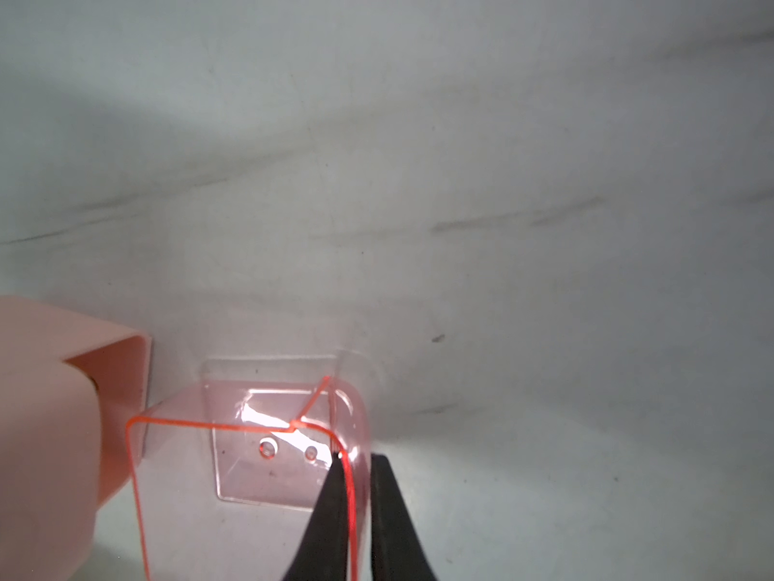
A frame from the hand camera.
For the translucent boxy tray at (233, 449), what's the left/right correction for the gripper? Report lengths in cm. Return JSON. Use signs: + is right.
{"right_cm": -4}
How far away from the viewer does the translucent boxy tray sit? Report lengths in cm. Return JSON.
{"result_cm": 11}
